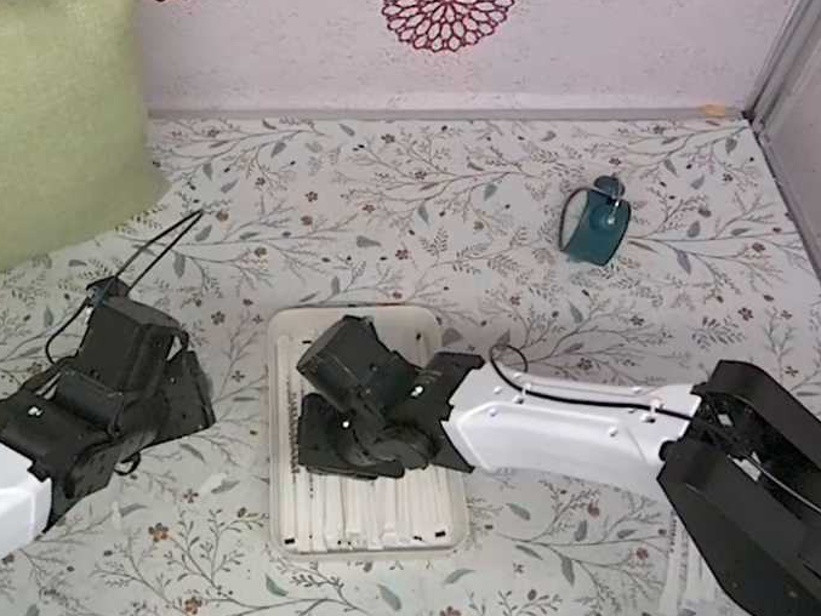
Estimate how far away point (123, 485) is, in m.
0.912
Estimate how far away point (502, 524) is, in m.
0.885
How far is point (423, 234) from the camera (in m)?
1.121
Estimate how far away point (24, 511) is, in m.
0.551
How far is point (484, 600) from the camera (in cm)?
84.0
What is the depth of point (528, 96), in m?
1.286
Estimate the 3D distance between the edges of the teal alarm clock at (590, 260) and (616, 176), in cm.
10.3
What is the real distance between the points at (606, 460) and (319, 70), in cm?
77.9
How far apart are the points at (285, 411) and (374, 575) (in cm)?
18.4
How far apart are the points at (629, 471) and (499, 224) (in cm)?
59.8
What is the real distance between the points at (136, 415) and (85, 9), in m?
0.384
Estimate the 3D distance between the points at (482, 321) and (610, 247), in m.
0.173
